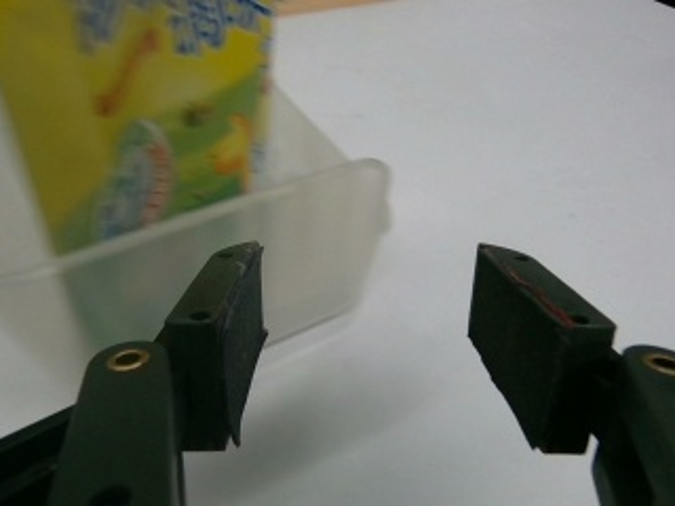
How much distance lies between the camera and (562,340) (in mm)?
71

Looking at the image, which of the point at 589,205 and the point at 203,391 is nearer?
the point at 203,391

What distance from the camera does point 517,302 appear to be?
83 millimetres

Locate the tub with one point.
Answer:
(321, 224)

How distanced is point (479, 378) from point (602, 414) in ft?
0.417

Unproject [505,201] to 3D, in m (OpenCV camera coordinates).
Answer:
(0.099, -0.031, 0.273)

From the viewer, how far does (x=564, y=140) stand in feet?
1.063

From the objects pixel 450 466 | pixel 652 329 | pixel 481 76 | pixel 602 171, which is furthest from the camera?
pixel 481 76

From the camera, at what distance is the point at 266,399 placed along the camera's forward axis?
17.9 centimetres

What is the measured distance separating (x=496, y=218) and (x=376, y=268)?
8.3cm

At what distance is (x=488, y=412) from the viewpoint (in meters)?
0.183

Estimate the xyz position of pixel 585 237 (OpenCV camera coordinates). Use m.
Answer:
(0.138, -0.009, 0.258)

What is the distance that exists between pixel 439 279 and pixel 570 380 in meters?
0.156

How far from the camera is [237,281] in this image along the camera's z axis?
0.282 ft

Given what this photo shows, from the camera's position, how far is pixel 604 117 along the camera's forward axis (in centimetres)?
34.9

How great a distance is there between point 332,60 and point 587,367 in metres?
0.359

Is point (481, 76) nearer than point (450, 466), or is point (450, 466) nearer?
point (450, 466)

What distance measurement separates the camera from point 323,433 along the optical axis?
0.564 ft
